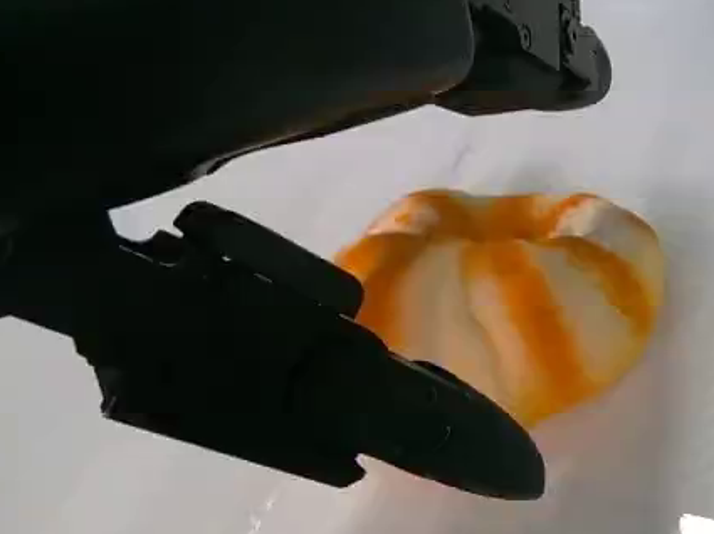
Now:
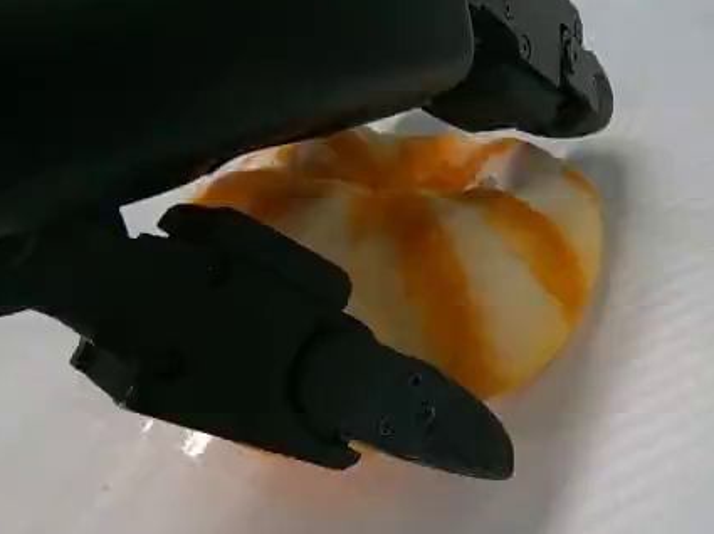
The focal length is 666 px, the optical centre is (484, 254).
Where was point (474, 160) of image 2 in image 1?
[554, 213]
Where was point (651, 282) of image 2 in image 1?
[708, 297]
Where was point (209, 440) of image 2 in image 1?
hidden
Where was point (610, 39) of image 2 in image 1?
[655, 97]
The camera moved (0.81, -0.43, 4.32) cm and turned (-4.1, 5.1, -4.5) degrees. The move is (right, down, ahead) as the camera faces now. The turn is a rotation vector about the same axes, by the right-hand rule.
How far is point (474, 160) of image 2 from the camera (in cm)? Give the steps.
Same point in image 1: (554, 213)
Lens distortion: small
With the camera's turn undone = (554, 213) rotated by (4.1, -5.1, 4.5) degrees = (500, 169)
Shift in x = 500 − 474 = 26 px
Pixels from centre = 500 − 484 = 16 px
Depth = (focal length × move right − pixels from centre × move ahead) / shift = (666 × 0.81 − 16 × 4.32) / 26 = (539.46 − 69.12) / 26 = 470.34 / 26 = 18.1 cm
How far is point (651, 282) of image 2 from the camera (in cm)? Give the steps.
Same point in image 1: (708, 297)
Lens distortion: small
With the camera's turn undone = (708, 297) rotated by (4.1, -5.1, 4.5) degrees = (641, 263)
Shift in y = 263 − 282 = -19 px
Pixels from centre = 263 − 254 = 9 px
Depth = (focal length × move down − pixels from centre × move ahead) / shift = (666 × (-0.43) − 9 × 4.32) / (-19) = (-286.38 − 38.88) / (-19) = -325.26 / (-19) = 17.1 cm
